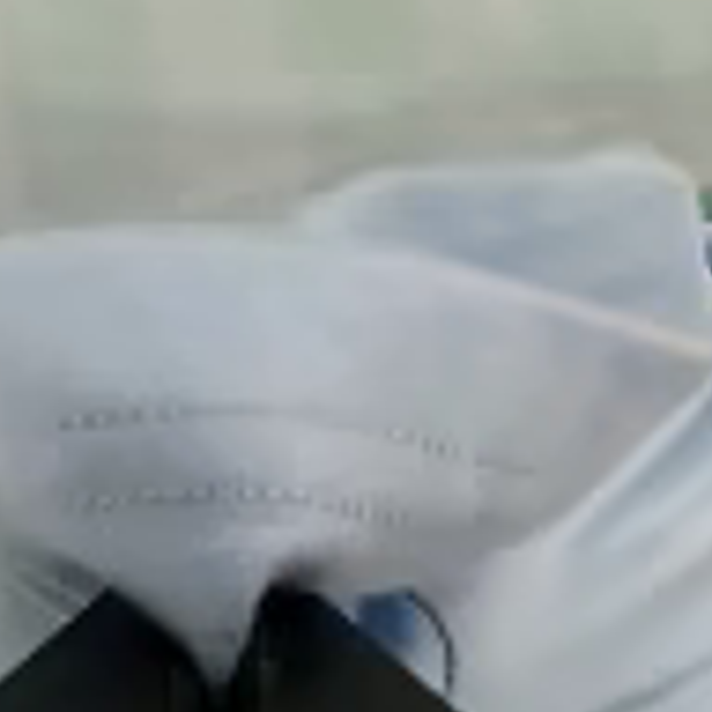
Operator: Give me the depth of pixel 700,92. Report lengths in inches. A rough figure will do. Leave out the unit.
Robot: 20
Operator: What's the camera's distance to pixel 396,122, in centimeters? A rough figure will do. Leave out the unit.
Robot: 47
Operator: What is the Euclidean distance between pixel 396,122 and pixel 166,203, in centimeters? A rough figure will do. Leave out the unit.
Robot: 7
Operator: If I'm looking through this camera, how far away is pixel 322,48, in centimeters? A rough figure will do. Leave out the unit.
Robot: 46
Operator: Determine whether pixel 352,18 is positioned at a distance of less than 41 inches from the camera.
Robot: Yes.
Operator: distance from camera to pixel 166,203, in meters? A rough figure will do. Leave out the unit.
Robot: 0.43
